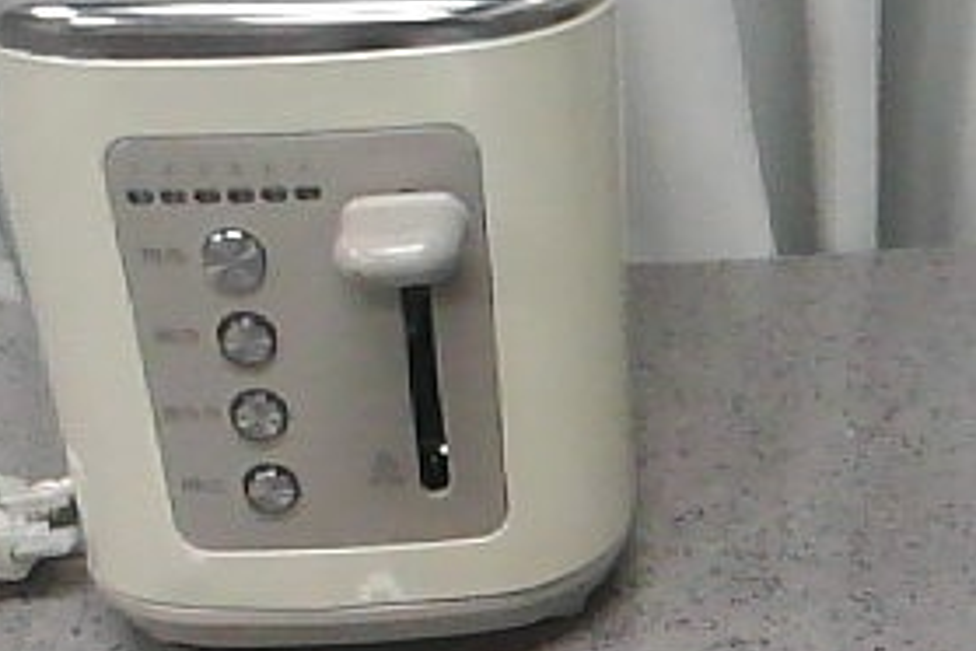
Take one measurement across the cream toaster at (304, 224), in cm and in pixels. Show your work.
Physical size ≈ 14.1 cm
Edge pixels: (15, 237), (619, 210)
Size in the image = sqrt((619 - 15)^2 + (237 - 210)^2) = 605 px
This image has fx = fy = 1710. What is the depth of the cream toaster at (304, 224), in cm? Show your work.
Depth = focal length * physical size / size in the image = 1710 * 14.1 / 605 = 39.9 cm
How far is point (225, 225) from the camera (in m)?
0.39
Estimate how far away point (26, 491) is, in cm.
49.2
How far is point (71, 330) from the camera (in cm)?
40.9
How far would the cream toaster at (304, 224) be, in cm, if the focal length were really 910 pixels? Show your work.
Depth = focal length * physical size / size in the image = 910 * 14.1 / 605 = 21.2 cm
